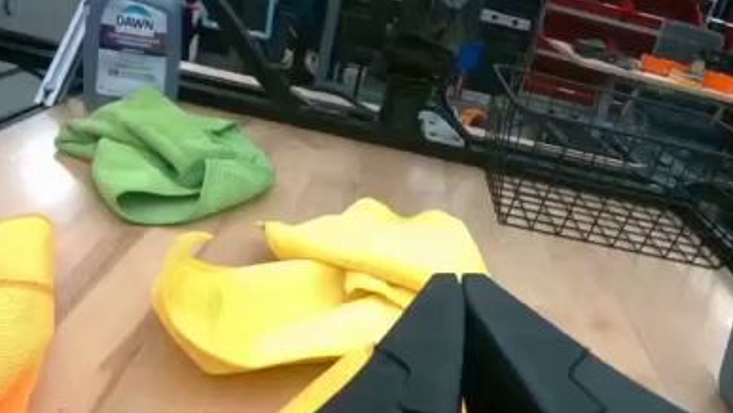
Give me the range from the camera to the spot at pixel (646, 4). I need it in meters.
3.941 m

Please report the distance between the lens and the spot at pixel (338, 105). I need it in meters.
0.798 m

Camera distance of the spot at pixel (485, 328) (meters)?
0.084 m

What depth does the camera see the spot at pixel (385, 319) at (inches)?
15.0 in

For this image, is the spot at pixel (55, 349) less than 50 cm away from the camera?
Yes

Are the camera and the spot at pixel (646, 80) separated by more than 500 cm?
No

